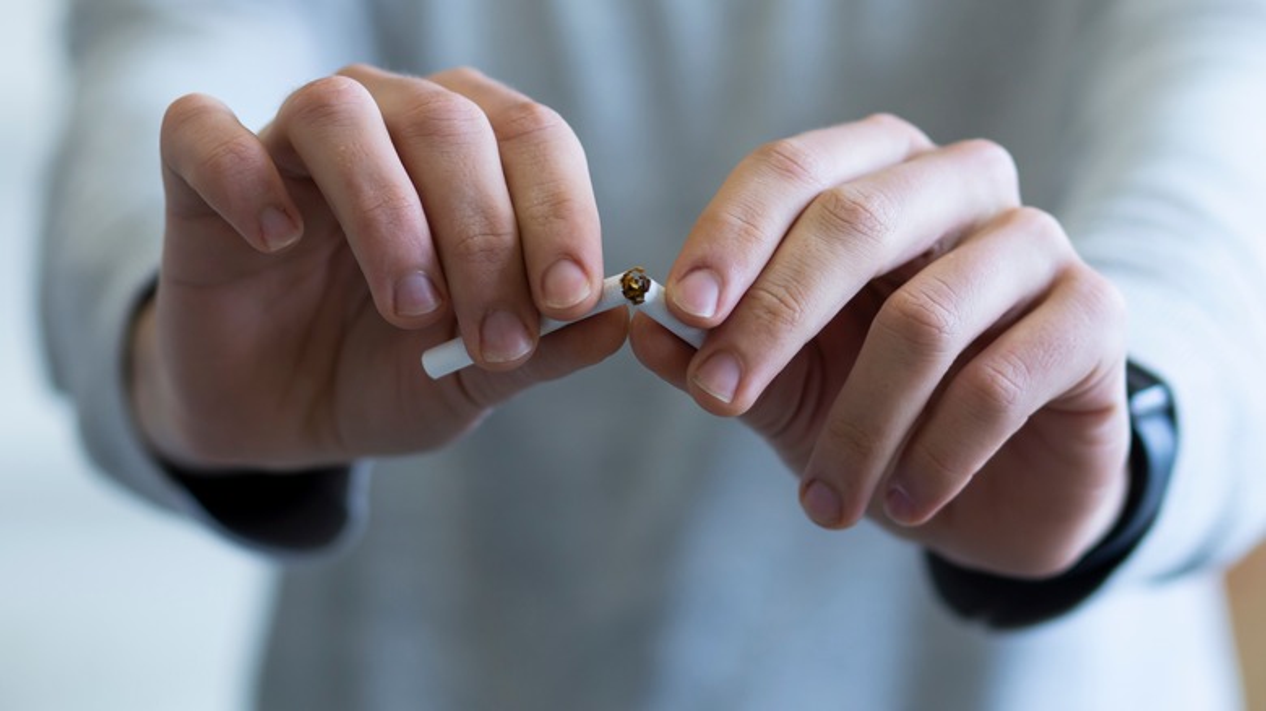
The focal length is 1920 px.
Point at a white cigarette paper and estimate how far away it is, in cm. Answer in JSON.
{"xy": [607, 301], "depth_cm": 47.9}
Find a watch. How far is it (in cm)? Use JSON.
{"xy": [1096, 560], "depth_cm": 58.9}
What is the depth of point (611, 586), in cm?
77.0
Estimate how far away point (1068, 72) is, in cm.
71.7
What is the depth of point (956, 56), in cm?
73.1
